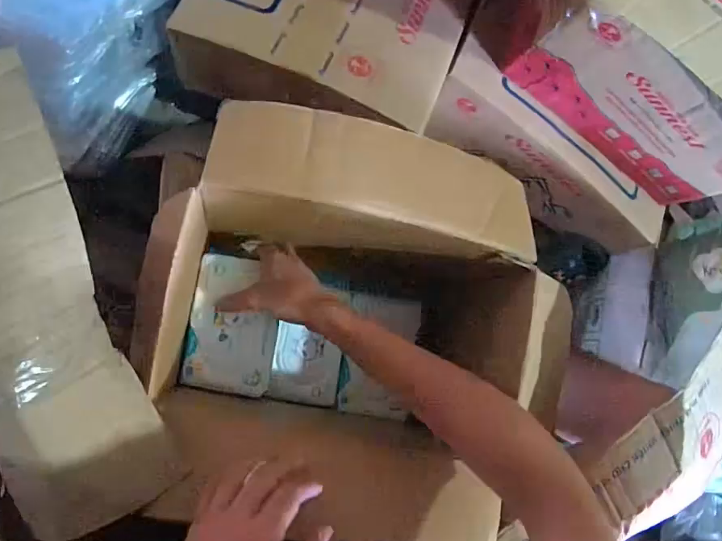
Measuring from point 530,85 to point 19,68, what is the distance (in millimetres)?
600

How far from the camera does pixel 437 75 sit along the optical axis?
0.624 meters

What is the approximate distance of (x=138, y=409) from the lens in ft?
1.080

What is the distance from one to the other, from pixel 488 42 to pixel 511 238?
0.338 m

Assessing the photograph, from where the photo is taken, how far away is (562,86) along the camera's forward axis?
59.2 cm

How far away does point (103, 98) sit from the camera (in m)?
0.618

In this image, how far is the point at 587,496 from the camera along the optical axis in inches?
12.65

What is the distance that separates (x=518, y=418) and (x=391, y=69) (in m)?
0.444

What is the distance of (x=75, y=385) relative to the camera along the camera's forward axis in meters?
0.296

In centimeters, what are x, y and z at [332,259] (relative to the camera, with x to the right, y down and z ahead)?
(-3.6, -1.4, 62.4)

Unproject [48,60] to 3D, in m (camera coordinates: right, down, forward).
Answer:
(-0.354, -0.280, 0.481)

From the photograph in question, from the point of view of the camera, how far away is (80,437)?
0.286m

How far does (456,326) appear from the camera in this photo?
0.583 metres

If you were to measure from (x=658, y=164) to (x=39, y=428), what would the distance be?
2.584 ft

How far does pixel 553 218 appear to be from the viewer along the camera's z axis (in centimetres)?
80.1

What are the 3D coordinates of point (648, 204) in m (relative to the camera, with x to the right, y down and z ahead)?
(0.475, -0.124, 0.703)
